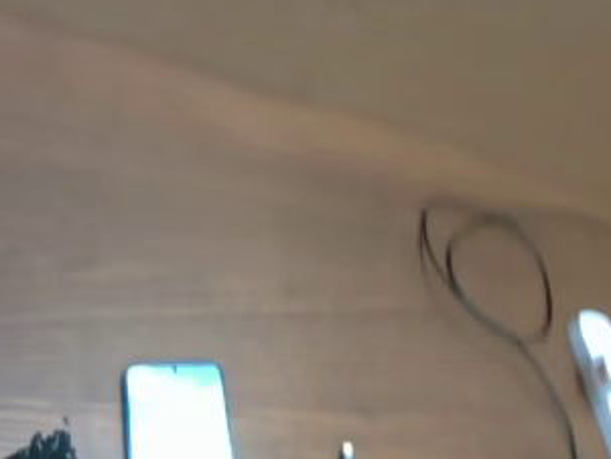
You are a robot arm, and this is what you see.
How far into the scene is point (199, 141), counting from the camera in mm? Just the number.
669
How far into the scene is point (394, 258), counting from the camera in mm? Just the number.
700
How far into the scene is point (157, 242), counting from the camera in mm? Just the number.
584
